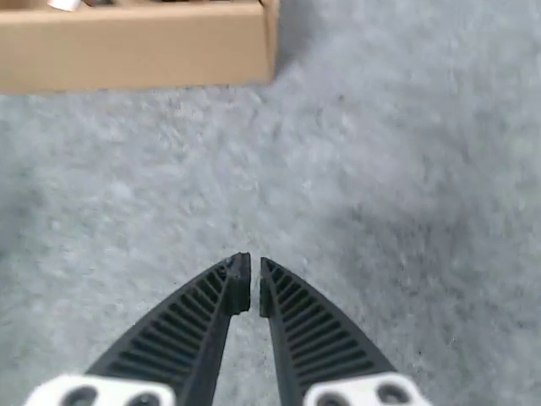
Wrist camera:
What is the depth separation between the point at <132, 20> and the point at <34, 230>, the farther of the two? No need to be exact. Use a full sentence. The difference in camera distance, the point at <34, 230> minus the point at <132, 20>, is 4 centimeters.
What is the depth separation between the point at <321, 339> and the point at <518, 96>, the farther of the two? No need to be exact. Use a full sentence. The difference in camera distance, the point at <518, 96> minus the point at <321, 339>, is 15 centimeters.
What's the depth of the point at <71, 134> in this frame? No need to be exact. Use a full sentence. The camera is separated from the point at <71, 134> by 25 centimeters.
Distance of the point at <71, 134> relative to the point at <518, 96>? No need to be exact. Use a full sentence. The vector from the point at <518, 96> to the point at <71, 134> has a length of 29 centimeters.
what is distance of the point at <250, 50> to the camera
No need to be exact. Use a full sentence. The range from the camera to the point at <250, 50> is 22 centimeters.
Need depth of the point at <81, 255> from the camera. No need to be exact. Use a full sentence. Along the camera's viewing axis, the point at <81, 255> is 23 centimeters out.
